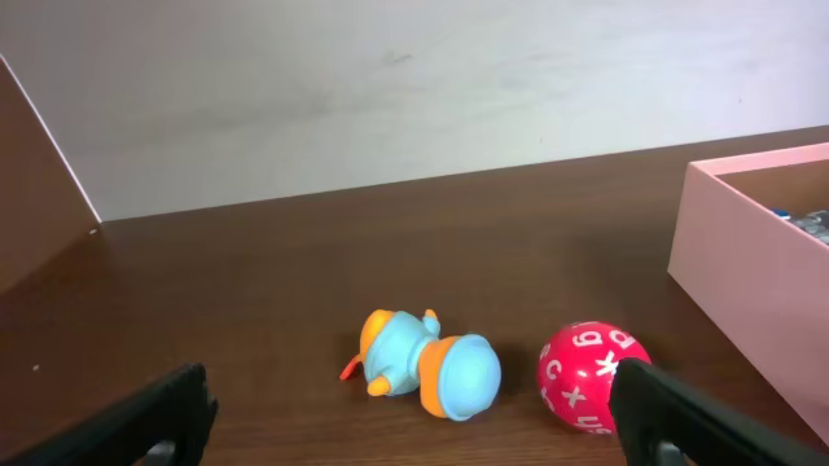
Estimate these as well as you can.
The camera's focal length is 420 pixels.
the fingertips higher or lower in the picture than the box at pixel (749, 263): lower
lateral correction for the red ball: right: 0.093 m
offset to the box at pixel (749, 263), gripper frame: right: 0.209 m, down: 0.059 m and forward: 0.156 m
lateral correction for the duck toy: right: 0.021 m
